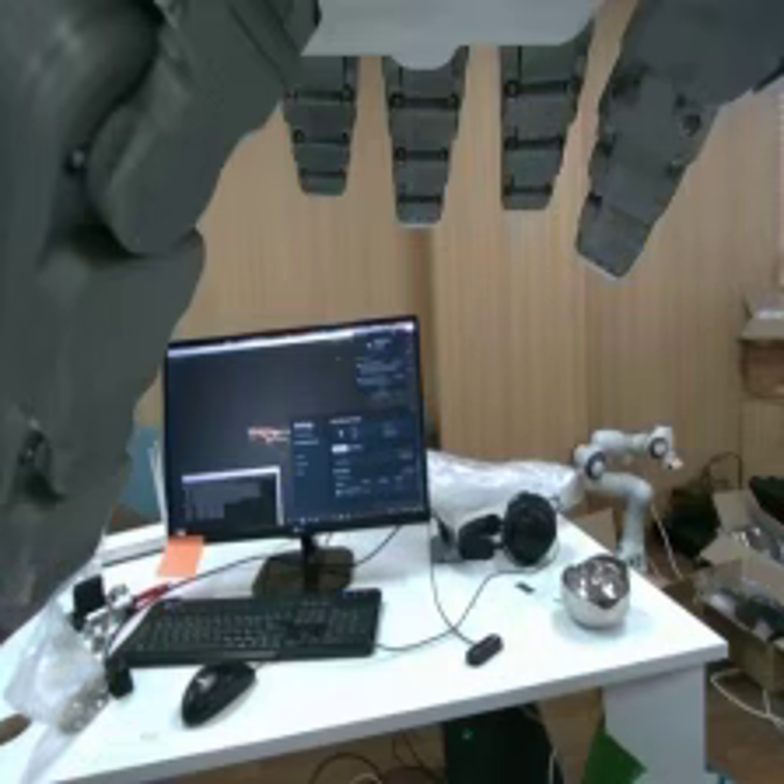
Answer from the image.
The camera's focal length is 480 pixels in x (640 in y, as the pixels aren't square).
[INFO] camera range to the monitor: 100.2 centimetres
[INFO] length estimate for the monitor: 53.4 centimetres
